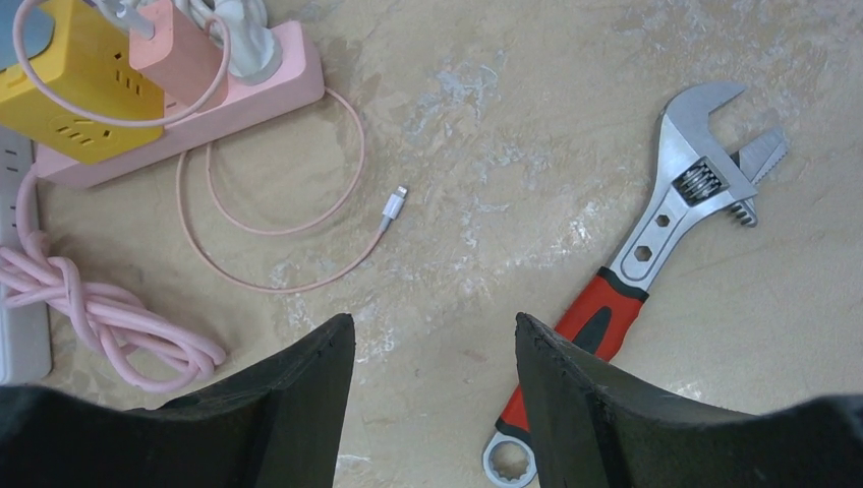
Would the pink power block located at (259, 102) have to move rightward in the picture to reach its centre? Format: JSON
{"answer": "yes"}
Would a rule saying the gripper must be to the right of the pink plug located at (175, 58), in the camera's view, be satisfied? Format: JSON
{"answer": "yes"}
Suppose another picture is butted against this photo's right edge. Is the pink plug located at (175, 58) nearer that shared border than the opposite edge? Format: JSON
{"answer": "no"}
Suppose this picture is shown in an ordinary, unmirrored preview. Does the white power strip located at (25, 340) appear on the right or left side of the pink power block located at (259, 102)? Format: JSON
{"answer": "left"}
